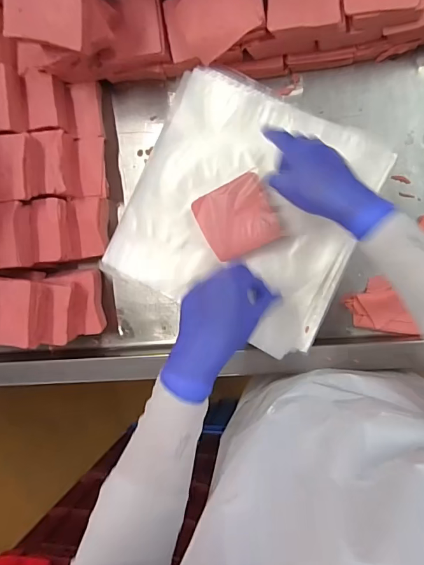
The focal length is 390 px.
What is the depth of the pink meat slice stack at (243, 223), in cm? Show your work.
Opposite edges: (204, 237), (272, 201)
Real span ≈ 9.8 cm
Apparent span = √((272 - 204)² + (237 - 201)²) = 77 px
Depth = focal length · real span / apparent span = 390 · 9.8 / 77 = 49.6 cm
